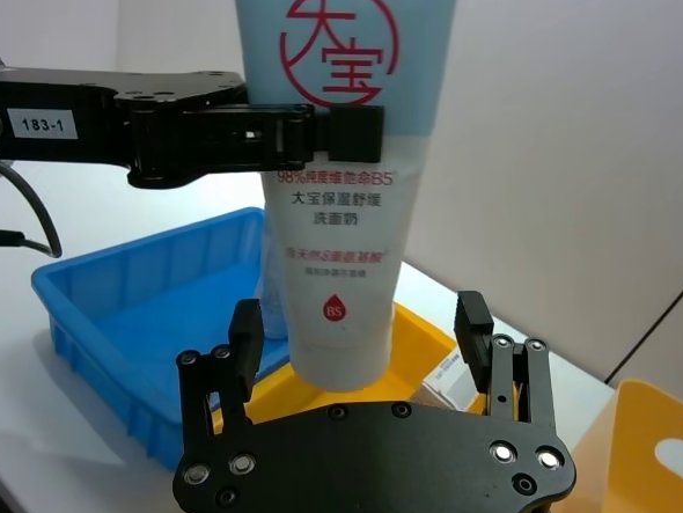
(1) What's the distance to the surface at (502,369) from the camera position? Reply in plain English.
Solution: Depth: 5.7 inches.
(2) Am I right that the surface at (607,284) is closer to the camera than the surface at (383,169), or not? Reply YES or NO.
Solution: NO
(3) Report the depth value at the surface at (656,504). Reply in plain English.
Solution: Somewhere near 15.2 inches.
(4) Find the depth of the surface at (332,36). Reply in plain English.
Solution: The surface at (332,36) sits about 5.5 inches away.
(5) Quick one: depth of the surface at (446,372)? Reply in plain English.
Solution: Close to 12.6 inches.
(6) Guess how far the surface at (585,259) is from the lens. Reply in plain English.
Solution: 20.5 inches.
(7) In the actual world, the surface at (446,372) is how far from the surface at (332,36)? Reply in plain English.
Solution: 9.7 inches or so.
